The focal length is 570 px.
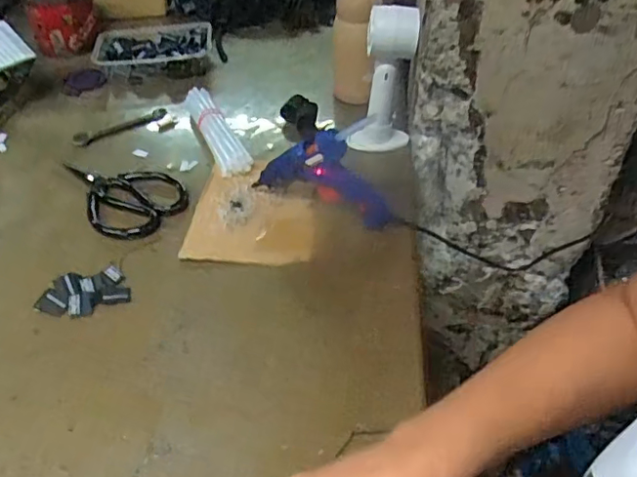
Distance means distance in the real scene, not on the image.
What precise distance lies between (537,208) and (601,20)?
207 millimetres

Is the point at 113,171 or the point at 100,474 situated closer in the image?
the point at 100,474

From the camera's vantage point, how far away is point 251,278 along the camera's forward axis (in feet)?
1.750

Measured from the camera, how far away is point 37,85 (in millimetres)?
866

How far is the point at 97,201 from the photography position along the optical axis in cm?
62.1

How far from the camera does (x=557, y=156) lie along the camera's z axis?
58.9 cm

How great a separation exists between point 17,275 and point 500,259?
0.531 metres

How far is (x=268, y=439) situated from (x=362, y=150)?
1.242 feet

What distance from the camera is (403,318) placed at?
49.8cm

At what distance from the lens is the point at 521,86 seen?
54.3 cm

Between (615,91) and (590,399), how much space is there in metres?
0.318

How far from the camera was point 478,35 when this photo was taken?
51.4 centimetres

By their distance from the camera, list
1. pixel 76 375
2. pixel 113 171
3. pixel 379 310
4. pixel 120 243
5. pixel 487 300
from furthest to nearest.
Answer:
pixel 487 300 > pixel 113 171 > pixel 120 243 > pixel 379 310 > pixel 76 375

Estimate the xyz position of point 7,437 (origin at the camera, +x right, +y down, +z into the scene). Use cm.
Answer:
(-23.0, 14.7, 41.7)

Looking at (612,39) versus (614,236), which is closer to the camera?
(612,39)

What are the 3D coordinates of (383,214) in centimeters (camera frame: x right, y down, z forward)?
(6.3, -2.4, 56.2)

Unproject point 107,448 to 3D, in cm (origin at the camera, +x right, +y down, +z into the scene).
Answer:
(-15.2, 15.2, 40.8)

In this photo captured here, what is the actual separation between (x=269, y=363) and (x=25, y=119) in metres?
0.550

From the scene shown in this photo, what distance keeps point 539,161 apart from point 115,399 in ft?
1.518

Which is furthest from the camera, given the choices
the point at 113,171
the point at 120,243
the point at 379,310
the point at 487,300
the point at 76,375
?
the point at 487,300

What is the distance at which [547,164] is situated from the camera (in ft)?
1.953

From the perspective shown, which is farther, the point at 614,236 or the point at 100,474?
the point at 614,236

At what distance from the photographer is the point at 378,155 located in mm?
685
